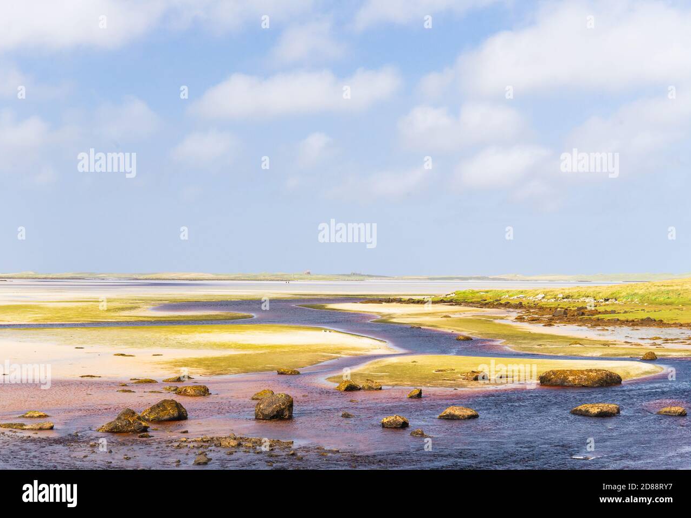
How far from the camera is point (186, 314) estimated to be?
7656 centimetres

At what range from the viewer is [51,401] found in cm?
2433

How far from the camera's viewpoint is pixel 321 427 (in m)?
20.6

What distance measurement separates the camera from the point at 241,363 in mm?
35830

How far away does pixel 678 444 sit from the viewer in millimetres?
18236

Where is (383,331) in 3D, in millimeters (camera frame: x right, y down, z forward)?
(3532, 6697, 58176)

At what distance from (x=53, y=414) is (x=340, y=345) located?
1000 inches

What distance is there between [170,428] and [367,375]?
44.7 feet

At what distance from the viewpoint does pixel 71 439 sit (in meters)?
18.4

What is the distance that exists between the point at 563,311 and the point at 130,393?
6073cm

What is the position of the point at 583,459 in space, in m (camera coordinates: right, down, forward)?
(6.29, 5.29, 16.71)

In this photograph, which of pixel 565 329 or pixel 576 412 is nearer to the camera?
pixel 576 412

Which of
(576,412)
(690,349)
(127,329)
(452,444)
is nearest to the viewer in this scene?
(452,444)

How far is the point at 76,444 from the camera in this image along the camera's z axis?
58.4ft

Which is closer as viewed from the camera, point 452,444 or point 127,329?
point 452,444

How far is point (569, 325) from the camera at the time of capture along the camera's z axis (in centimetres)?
6221

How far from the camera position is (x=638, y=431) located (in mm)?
19862

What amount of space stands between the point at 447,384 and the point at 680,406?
954 cm

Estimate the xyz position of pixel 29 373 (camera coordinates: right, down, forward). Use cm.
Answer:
(-1526, 554, 3067)

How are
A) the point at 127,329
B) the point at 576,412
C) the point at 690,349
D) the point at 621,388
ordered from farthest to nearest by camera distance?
the point at 127,329 > the point at 690,349 > the point at 621,388 > the point at 576,412

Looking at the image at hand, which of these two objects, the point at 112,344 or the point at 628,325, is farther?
the point at 628,325

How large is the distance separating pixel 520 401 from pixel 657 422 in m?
5.22

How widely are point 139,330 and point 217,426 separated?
118ft
